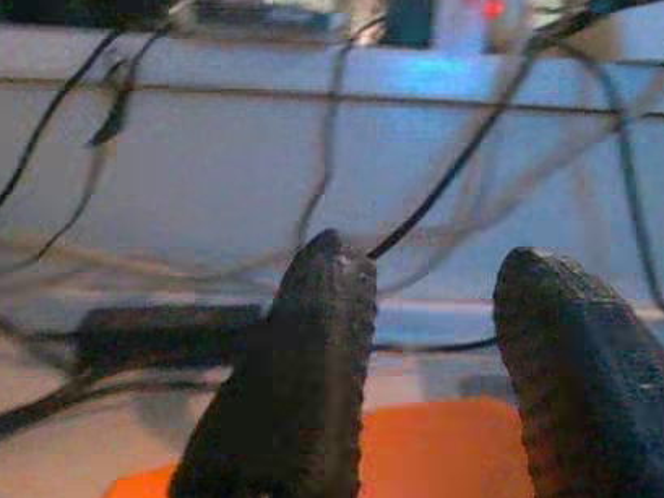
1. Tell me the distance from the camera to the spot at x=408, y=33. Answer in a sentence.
From the lens, the spot at x=408, y=33 is about 0.543 meters away.
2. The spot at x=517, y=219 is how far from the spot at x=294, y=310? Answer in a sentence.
The distance separating the spot at x=294, y=310 and the spot at x=517, y=219 is roughly 0.467 meters.
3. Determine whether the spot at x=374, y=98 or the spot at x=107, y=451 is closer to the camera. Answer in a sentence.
Of the spot at x=374, y=98 and the spot at x=107, y=451, the shallower in depth is the spot at x=107, y=451.
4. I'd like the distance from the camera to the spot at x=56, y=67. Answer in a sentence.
The spot at x=56, y=67 is at a depth of 0.488 meters.
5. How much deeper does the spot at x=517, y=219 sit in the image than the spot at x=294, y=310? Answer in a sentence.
Seen from the camera, the spot at x=517, y=219 lies further off than the spot at x=294, y=310 by about 0.440 meters.
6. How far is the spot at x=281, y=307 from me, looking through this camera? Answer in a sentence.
Seen from the camera, the spot at x=281, y=307 lies at a depth of 0.080 meters.
